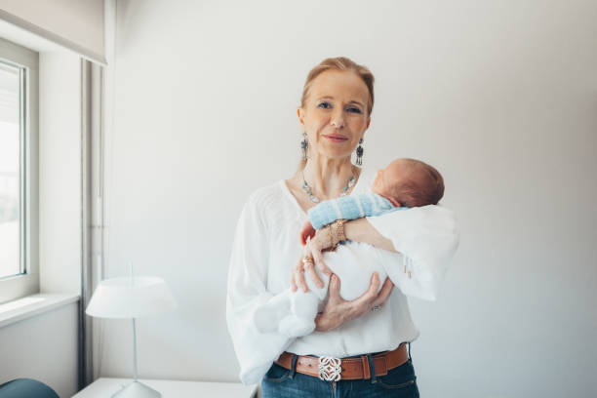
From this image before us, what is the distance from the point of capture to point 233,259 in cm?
117

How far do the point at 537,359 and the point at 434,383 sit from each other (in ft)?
1.45

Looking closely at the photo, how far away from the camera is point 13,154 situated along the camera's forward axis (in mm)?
1953

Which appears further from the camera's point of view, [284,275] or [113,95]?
[113,95]

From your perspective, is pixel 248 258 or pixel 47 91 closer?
pixel 248 258

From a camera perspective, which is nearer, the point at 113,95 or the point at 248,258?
the point at 248,258

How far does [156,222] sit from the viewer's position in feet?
6.59

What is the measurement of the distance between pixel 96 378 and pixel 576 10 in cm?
273

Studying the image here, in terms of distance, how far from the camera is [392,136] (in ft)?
6.11

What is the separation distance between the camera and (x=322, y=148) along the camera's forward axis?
1178mm

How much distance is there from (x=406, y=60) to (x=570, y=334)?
1351 millimetres

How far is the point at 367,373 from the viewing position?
3.40 feet

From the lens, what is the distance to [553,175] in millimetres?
1810

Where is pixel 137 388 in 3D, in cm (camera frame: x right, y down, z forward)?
(-65, 77, 173)

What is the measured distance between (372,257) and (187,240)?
3.92 feet

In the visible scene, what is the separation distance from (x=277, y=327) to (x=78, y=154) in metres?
1.50

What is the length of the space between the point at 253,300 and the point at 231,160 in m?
0.98

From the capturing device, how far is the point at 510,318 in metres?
1.82

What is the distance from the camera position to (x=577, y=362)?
71.3 inches

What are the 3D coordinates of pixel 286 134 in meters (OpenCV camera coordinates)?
(-0.05, -0.29, 1.92)

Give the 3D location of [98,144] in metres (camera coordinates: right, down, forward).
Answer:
(-0.96, -0.26, 2.04)
